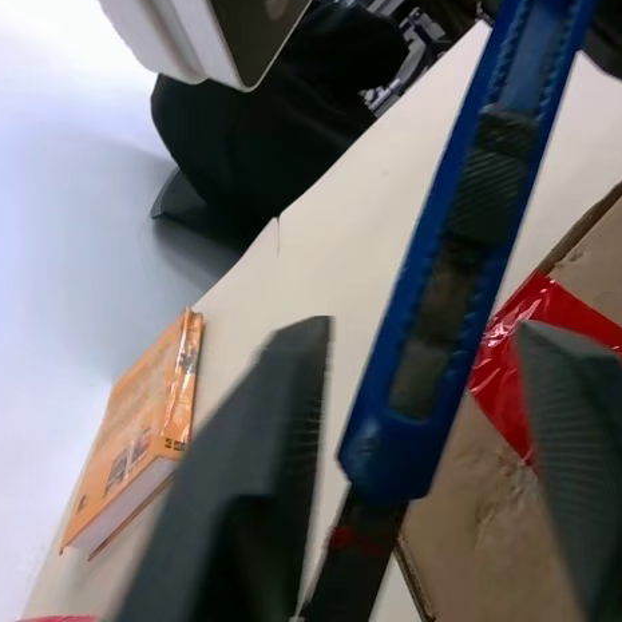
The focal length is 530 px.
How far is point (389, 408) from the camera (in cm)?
8.1
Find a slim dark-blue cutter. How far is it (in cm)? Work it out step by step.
Pixel: (459, 233)
Opposite edges: (420, 218), (511, 249)
Apparent size = sqrt((511 - 420)^2 + (249 - 218)^2) = 96 px
Physical size: about 1.7 cm
Depth = focal length * physical size / apparent size = 530 * 1.7 / 96 = 9.4 cm
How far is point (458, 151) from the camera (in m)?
0.092
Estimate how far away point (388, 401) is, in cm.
8.2
